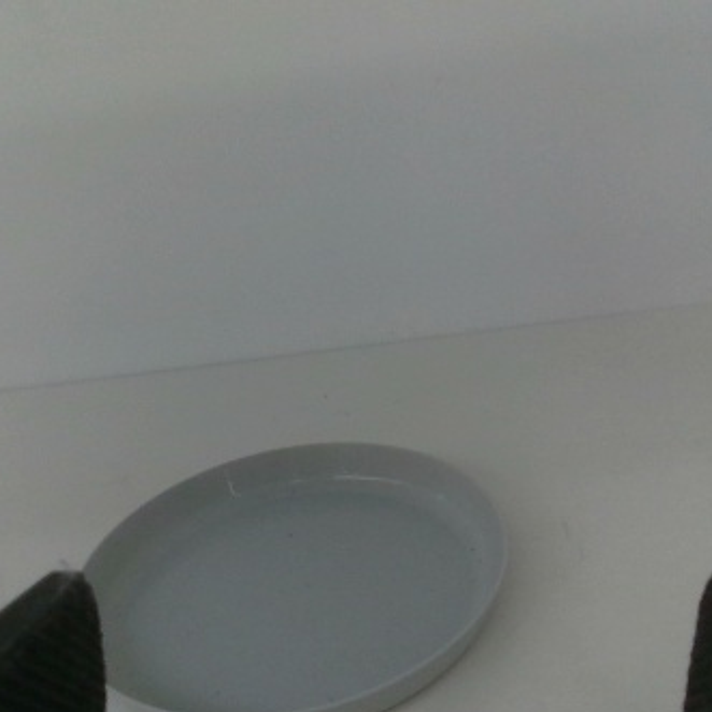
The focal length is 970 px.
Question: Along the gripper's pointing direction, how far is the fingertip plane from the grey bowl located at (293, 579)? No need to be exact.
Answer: 27 cm

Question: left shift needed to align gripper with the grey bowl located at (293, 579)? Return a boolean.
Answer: True

